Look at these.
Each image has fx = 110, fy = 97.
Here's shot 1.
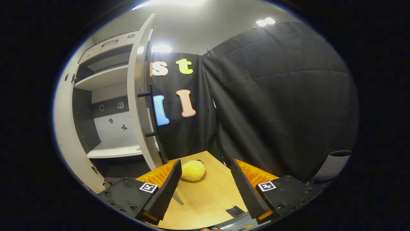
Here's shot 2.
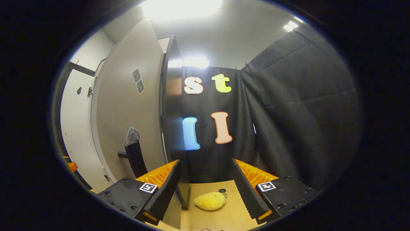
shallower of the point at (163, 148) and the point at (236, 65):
The point at (163, 148)
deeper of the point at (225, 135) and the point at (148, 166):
The point at (225, 135)
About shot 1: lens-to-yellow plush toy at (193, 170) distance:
58.1 cm
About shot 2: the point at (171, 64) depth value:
35.7 cm
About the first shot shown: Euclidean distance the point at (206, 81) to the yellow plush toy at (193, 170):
104.3 cm
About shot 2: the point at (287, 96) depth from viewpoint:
47.7 cm
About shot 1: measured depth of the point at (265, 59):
51.5 cm
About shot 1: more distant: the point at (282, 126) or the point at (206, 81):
The point at (206, 81)
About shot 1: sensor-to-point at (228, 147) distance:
101.4 cm
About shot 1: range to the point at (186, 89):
102.7 cm
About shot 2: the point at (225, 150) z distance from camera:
84.1 cm
